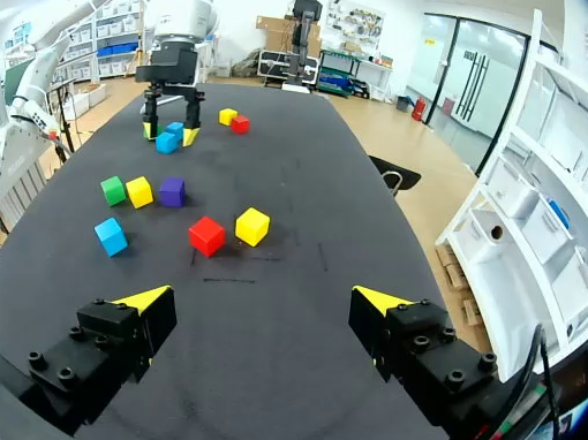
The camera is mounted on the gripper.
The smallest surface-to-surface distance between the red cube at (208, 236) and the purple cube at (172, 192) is 6.4cm.
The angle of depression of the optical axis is 44 deg.
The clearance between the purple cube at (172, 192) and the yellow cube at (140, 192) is 1.5cm.
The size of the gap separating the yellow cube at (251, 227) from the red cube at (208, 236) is 2.0cm.
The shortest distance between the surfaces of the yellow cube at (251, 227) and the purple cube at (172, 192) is 8.8cm.
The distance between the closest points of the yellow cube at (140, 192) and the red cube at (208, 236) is 10.0cm.
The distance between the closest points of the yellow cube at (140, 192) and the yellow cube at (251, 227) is 13.4cm.
